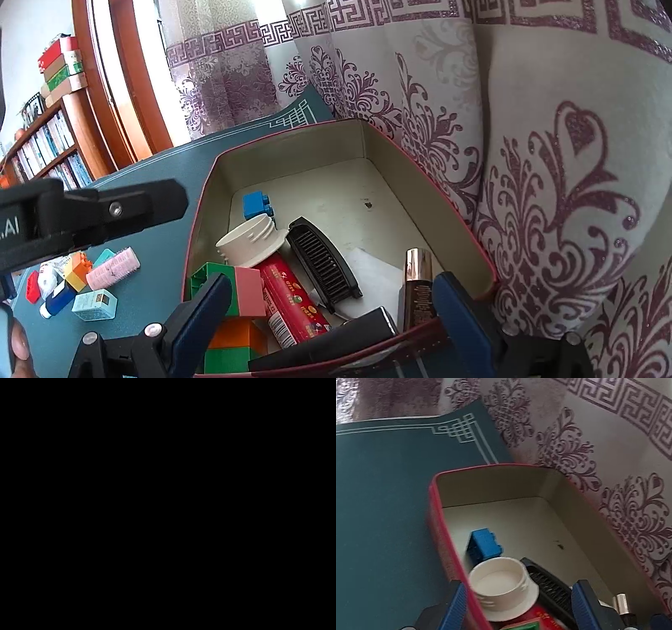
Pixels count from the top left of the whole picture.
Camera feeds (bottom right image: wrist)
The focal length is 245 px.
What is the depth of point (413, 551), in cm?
23.5
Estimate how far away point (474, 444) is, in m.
0.401
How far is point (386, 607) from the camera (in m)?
0.187
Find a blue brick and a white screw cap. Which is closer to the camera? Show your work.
Blue brick: pixel (485, 544), depth ~ 22.7 cm
White screw cap: pixel (503, 589), depth ~ 19.6 cm
Compare the depths: 19.6 < 22.7
Answer: white screw cap
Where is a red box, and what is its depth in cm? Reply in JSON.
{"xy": [441, 512], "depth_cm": 20.3}
